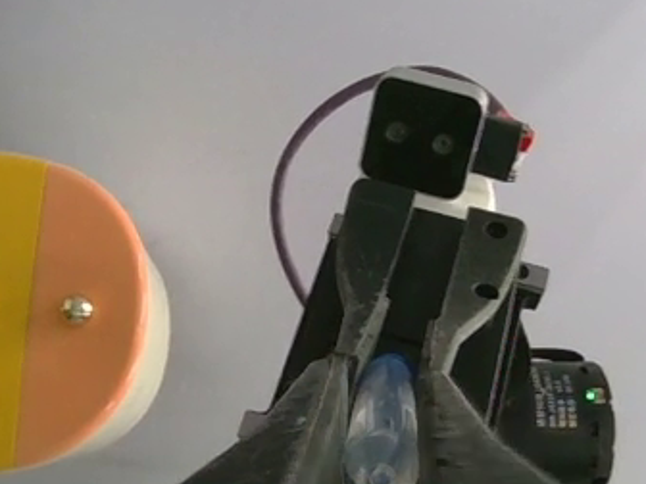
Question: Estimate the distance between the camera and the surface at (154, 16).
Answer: The surface at (154, 16) is at a depth of 30.5 inches.

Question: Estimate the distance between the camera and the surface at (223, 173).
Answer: The surface at (223, 173) is at a depth of 32.0 inches.

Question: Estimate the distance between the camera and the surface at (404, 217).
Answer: The surface at (404, 217) is at a depth of 11.0 inches.

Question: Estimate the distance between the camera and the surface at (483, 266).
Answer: The surface at (483, 266) is at a depth of 10.5 inches.

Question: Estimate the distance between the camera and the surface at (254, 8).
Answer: The surface at (254, 8) is at a depth of 30.6 inches.

